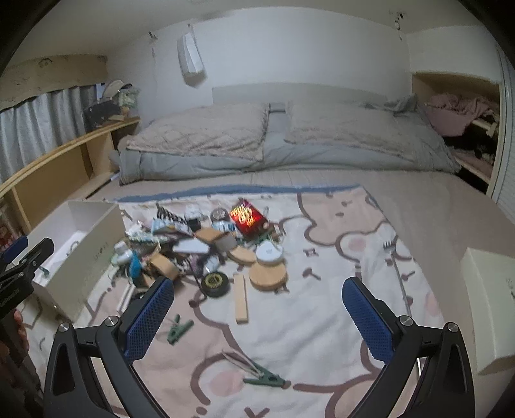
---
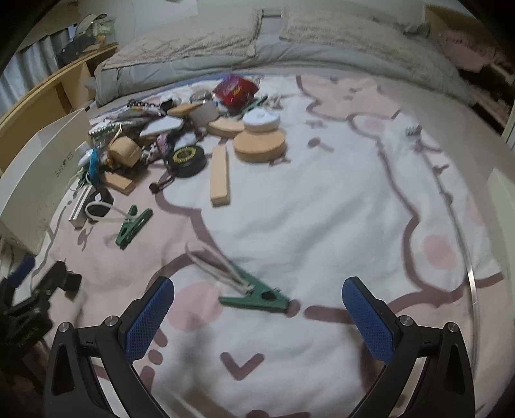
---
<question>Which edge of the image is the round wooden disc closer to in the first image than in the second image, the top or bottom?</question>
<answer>bottom</answer>
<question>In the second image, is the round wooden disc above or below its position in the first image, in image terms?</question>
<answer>above</answer>
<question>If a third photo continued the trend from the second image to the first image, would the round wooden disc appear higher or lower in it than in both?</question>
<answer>lower</answer>
